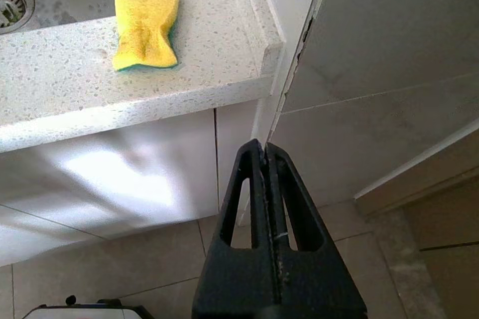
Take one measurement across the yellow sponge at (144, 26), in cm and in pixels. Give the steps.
Actual size ~ 5.0 cm
Opposite edges: (117, 26), (170, 27)
Size in pixels = sqrt((170 - 117)**2 + (27 - 26)**2) = 53 px
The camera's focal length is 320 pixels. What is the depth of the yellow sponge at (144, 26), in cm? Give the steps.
Distance = focal length * actual size / size in pixels = 320 * 5.0 / 53 = 30.2 cm
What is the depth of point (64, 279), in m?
1.108
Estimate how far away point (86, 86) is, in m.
0.302
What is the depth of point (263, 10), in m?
0.281
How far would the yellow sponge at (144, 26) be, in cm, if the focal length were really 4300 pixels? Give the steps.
Distance = focal length * actual size / size in pixels = 4300 * 5.0 / 53 = 405.7 cm
